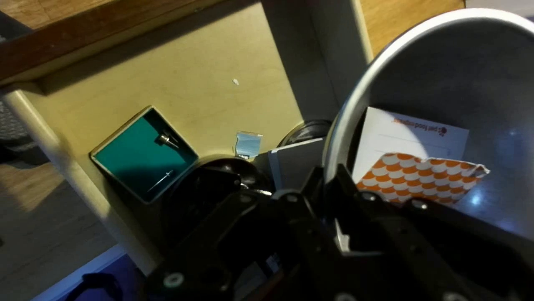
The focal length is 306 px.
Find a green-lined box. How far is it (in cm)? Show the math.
Pixel: (137, 154)
Opposite edges: (118, 181), (174, 129)
Apparent size = √((174 - 118)² + (181 - 129)²) = 76 px
Actual size ≈ 7.0 cm
Depth = focal length · actual size / apparent size = 306 · 7.0 / 76 = 28.2 cm
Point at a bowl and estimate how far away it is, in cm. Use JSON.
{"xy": [455, 79], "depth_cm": 18.7}
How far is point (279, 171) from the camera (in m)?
0.366
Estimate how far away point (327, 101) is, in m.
0.392
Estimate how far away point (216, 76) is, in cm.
31.9
